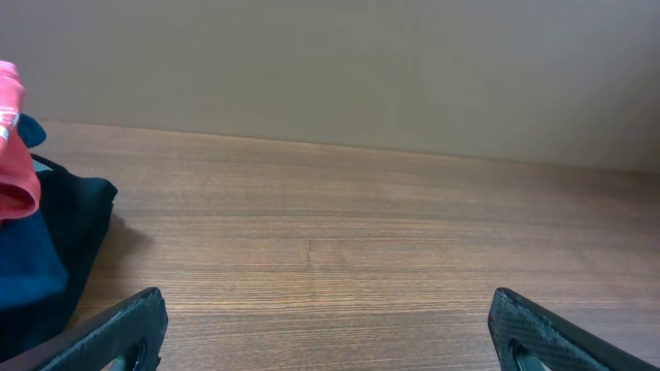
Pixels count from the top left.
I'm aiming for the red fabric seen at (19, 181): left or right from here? left
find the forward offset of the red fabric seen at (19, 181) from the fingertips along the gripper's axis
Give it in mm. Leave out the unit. 107
